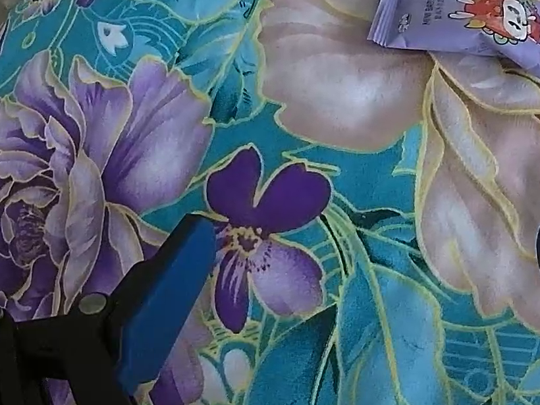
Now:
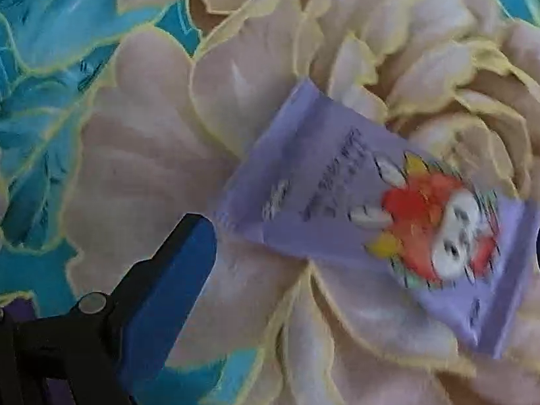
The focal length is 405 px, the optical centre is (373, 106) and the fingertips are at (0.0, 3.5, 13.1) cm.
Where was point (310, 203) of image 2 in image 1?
[425, 17]
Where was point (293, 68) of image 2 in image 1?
out of view
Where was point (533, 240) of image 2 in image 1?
out of view
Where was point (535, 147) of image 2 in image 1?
out of view
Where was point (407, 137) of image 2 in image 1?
out of view
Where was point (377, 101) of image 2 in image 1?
out of view
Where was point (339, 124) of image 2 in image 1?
out of view
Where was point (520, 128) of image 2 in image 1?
out of view
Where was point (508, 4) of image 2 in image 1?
out of view
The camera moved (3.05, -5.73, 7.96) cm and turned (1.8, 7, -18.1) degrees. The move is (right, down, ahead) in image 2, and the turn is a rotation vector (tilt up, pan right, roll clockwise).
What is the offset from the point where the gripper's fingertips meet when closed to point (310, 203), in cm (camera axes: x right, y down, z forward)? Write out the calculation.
In image 1: (425, 17)
Lens distortion: small
Corrected for the turn = (425, 17) rotated by (-1.8, -7, 18.1) degrees = (398, 44)
Shift in y = 44 - 203 = -159 px
Pixels from centre = 44 - 106 = -62 px
Depth = (focal length · move down - pixels from centre · move ahead) / shift = (405 · (-5.73) - (-62) · 7.96) / (-159) = (-2320.65 - (-493.52)) / (-159) = -1827.13 / (-159) = 11.5 cm
Right of the camera = (x - centre x) · depth / focal length = (310 - 373) · 11.5 / 405 = -1.8 cm
Down from the camera = (y - centre y) · depth / focal length = (203 - 106) · 11.5 / 405 = 2.8 cm
From the fingertips = (right, down, depth) - fingertips = (-1.8, 2.8, 11.5) - (0.0, 3.5, 13.1) = (-1.8, -0.7, -1.6) cm
Is that point where the fingertips would close? maybe
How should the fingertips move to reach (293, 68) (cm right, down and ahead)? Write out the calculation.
In image 1: out of view, so can't triangulate
Depth by eye ≈ 15.0 cm
Right of the camera = (x - centre x) · depth / focal length = (293 - 373) · 15.0 / 405 = -3.0 cm
Down from the camera = (y - centre y) · depth / focal length = (68 - 106) · 15.0 / 405 = -1.4 cm
From the fingertips = (right, down, depth) - fingertips = (-3.0, -1.4, 15.0) - (0.0, 3.5, 13.1) = (-3.0, -4.9, 1.9) cm
Is that point where the fingertips would close? no
